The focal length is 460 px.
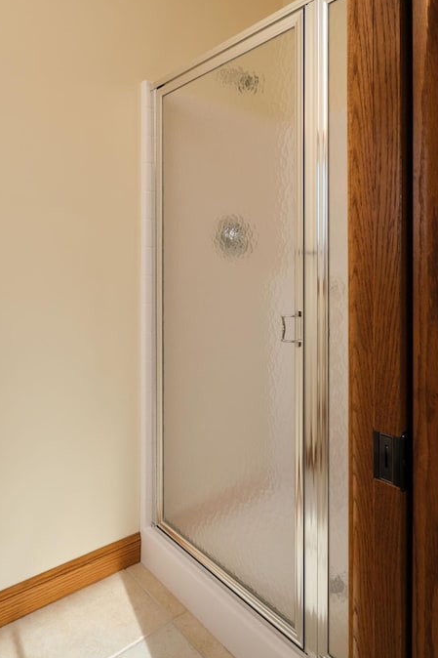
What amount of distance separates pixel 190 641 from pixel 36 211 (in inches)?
59.1

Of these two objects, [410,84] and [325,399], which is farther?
[325,399]

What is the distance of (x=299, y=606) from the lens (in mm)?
1269

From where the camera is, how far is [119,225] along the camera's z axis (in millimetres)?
1785

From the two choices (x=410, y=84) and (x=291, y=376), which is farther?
(x=291, y=376)

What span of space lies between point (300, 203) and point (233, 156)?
14.5 inches

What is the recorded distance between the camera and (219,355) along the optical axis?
159cm

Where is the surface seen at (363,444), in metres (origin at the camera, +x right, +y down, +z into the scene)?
(0.20, 0.16, 0.65)

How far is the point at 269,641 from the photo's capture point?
1.31 metres

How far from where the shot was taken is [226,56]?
1.52m

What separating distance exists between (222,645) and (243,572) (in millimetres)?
230

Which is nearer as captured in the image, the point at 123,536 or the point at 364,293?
the point at 364,293

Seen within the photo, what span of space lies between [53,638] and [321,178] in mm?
1631

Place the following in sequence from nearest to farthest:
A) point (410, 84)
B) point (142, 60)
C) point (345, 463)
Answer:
point (410, 84), point (345, 463), point (142, 60)

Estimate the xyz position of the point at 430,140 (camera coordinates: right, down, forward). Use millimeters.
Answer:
(255, -227, 564)

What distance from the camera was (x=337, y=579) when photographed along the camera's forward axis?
120 centimetres

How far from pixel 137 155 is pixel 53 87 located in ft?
1.22

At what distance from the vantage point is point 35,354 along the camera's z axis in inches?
62.9

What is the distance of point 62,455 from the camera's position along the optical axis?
1.68m

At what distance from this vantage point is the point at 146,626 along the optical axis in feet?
5.07

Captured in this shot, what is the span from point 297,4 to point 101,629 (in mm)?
1973

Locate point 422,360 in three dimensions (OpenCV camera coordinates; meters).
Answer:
(0.25, 0.04, 0.58)

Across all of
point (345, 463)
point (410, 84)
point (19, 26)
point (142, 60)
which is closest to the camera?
point (410, 84)
